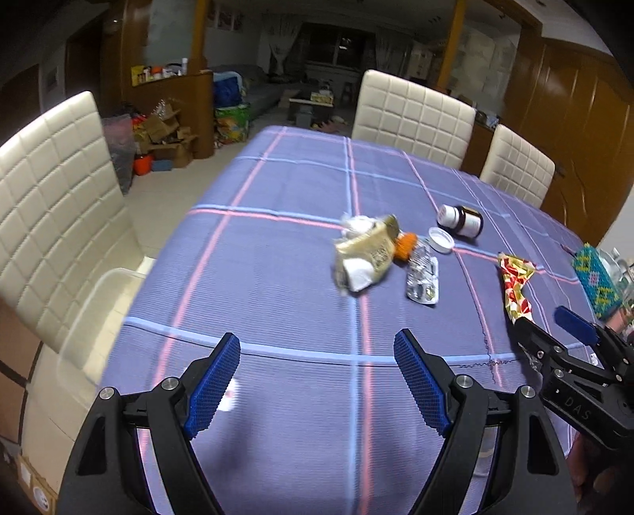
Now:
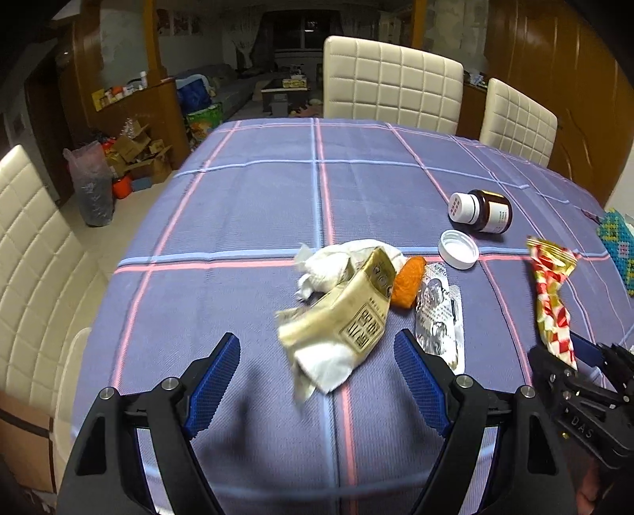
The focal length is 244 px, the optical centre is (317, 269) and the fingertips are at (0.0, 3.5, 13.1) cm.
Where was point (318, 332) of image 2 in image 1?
[358, 250]
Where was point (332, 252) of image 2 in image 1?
[363, 219]
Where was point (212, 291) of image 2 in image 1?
[280, 233]
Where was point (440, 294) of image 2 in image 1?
[424, 252]
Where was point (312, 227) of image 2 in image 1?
[346, 210]
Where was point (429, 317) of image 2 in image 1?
[416, 263]
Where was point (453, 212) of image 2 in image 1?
[440, 217]
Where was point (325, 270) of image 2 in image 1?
[359, 227]
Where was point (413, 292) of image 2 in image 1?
[407, 249]
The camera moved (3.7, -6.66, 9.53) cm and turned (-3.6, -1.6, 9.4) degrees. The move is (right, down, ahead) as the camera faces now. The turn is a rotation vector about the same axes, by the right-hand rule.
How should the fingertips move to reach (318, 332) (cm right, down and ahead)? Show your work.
Match in image 1: (358, 250)
Lens distortion: small
Corrected for the turn = (358, 250) rotated by (3.6, 1.6, -9.4) degrees = (360, 227)
Disparity in y = 227 − 332 = -105 px
Pixels from centre = 227 − 269 = -42 px
Depth = (focal length × move down − pixels from centre × move ahead) ÷ disparity = (244 × (-6.66) − (-42) × 9.53) ÷ (-105) = (-1625.04 − (-400.26)) ÷ (-105) = -1224.78 ÷ (-105) = 11.7 cm
Right of the camera = (x − centre x) × depth ÷ focal length = (318 − 317) × 11.7 ÷ 244 = 0.0 cm
Down from the camera = (y − centre y) × depth ÷ focal length = (332 − 269) × 11.7 ÷ 244 = 3.0 cm
Offset = (right, down, depth) − fingertips = (0.0, 3.0, 11.7) − (0.0, 3.5, 13.1) = (0.0, -0.5, -1.4) cm
Between the fingers? yes
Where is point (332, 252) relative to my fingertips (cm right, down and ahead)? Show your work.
Match in image 1: (363, 219)
Lens distortion: small
Corrected for the turn = (363, 219) rotated by (3.6, 1.6, -9.4) degrees = (361, 195)
Disparity in y = 195 − 252 = -57 px
Pixels from centre = 195 − 269 = -74 px
Depth = (focal length × move down − pixels from centre × move ahead) ÷ disparity = (244 × (-6.66) − (-74) × 9.53) ÷ (-57) = (-1625.04 − (-705.22)) ÷ (-57) = -919.82 ÷ (-57) = 16.1 cm
Right of the camera = (x − centre x) × depth ÷ focal length = (332 − 317) × 16.1 ÷ 244 = 1.0 cm
Down from the camera = (y − centre y) × depth ÷ focal length = (252 − 269) × 16.1 ÷ 244 = -1.1 cm
Offset = (right, down, depth) − fingertips = (1.0, -1.1, 16.1) − (0.0, 3.5, 13.1) = (1.0, -4.6, 3.0) cm
Between the fingers? no
